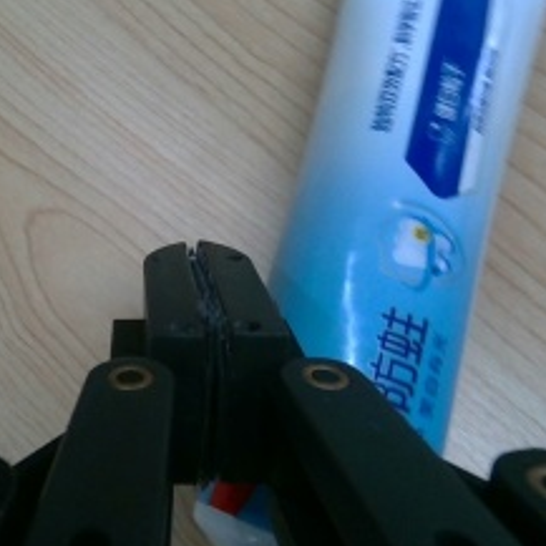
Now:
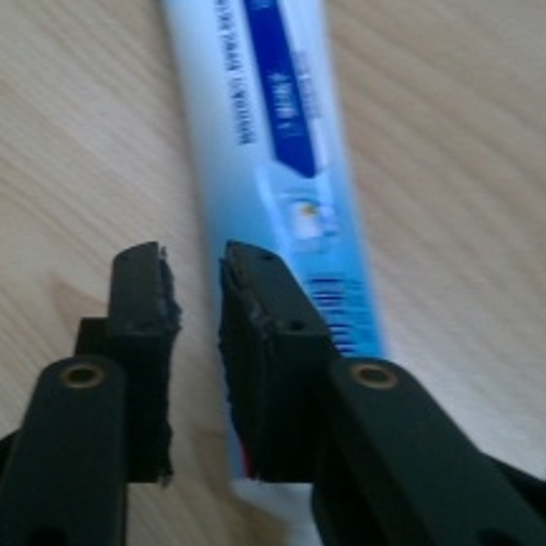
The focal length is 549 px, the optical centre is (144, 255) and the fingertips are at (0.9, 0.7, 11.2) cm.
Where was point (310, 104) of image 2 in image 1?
[478, 113]
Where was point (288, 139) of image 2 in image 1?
[431, 143]
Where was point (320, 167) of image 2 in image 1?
[459, 190]
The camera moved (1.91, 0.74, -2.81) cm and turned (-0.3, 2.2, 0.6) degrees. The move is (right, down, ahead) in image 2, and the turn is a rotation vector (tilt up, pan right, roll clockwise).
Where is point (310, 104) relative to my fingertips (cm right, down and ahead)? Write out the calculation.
Same point in image 1: (478, 113)
Lens distortion: small
Without the rotation = (478, 113) rotated by (0.3, -2.2, -0.6) degrees = (449, 110)
Shift in x = 449 - 310 = 139 px
Pixels from centre = 449 - 144 = 305 px
Depth = (focal length * move right - pixels from centre * move ahead) / shift = (549 * 1.91 - 305 * (-2.81)) / 139 = (1048.59 - (-857.05)) / 139 = 1905.64 / 139 = 13.7 cm
Right of the camera = (x - centre x) * depth / focal length = (310 - 144) * 13.7 / 549 = 4.1 cm
Down from the camera = (y - centre y) * depth / focal length = (104 - 255) * 13.7 / 549 = -3.8 cm
Offset = (right, down, depth) - fingertips = (4.1, -3.8, 13.7) - (0.9, 0.7, 11.2) = (3.2, -4.5, 2.5) cm
Between the fingers? no
